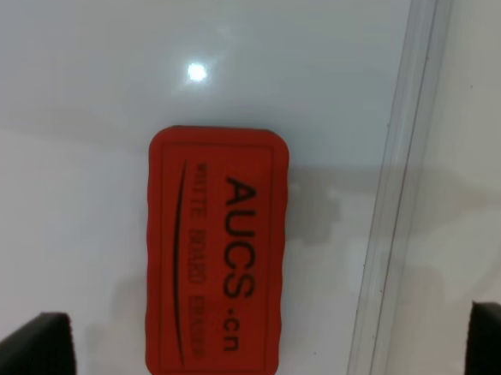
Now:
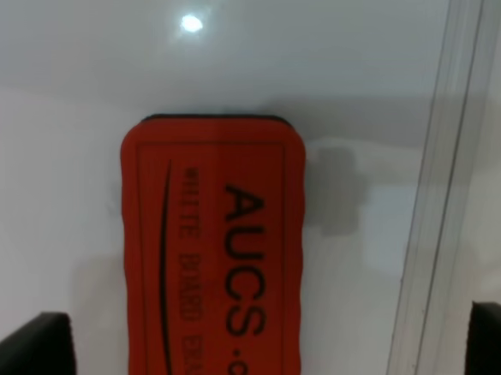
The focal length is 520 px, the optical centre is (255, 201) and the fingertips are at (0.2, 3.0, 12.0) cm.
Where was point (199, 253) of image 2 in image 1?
[205, 229]
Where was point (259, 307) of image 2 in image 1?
[250, 275]
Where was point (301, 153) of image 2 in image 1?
[286, 155]
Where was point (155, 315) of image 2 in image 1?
[168, 278]
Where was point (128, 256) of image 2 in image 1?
[150, 231]
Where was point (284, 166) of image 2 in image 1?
[273, 164]
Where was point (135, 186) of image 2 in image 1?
[159, 175]
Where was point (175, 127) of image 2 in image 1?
[191, 132]
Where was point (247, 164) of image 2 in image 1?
[244, 162]
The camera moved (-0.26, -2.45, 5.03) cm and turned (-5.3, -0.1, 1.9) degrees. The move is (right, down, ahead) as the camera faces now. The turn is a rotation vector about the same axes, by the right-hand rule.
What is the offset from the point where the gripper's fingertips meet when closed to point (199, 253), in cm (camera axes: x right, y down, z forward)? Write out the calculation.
Same point in image 1: (205, 229)
Lens distortion: small
Without the rotation = (205, 229) rotated by (5.3, 0.1, -1.9) degrees = (206, 182)
Parallax in y = 182 - 253 = -71 px
Pixels from centre = 182 - 201 = -19 px
Depth = (focal length × move down - pixels from centre × move ahead) / parallax = (520 × (-2.45) - (-19) × 5.03) / (-71) = (-1274 - (-95.57)) / (-71) = -1178.43 / (-71) = 16.6 cm
Right of the camera = (x - centre x) × depth / focal length = (199 - 255) × 16.6 / 520 = -1.8 cm
Down from the camera = (y - centre y) × depth / focal length = (253 - 201) × 16.6 / 520 = 1.7 cm
Offset = (right, down, depth) - fingertips = (-1.8, 1.7, 16.6) - (0.2, 3.0, 12.0) = (-2.0, -1.3, 4.6) cm
If I closed now, would that point be between the fingertips? no
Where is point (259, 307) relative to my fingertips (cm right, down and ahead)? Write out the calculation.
Same point in image 1: (250, 275)
Lens distortion: small
Without the rotation = (250, 275) rotated by (5.3, 0.1, -1.9) degrees = (253, 227)
Parallax in y = 227 - 307 = -80 px
Pixels from centre = 227 - 201 = 26 px
Depth = (focal length × move down - pixels from centre × move ahead) / parallax = (520 × (-2.45) - 26 × 5.03) / (-80) = (-1274 - 130.78) / (-80) = -1404.78 / (-80) = 17.6 cm
Right of the camera = (x - centre x) × depth / focal length = (259 - 255) × 17.6 / 520 = 0.1 cm
Down from the camera = (y - centre y) × depth / focal length = (307 - 201) × 17.6 / 520 = 3.6 cm
Offset = (right, down, depth) - fingertips = (0.1, 3.6, 17.6) - (0.2, 3.0, 12.0) = (-0.1, 0.6, 5.6) cm
If I closed now, would that point be between the fingertips? no
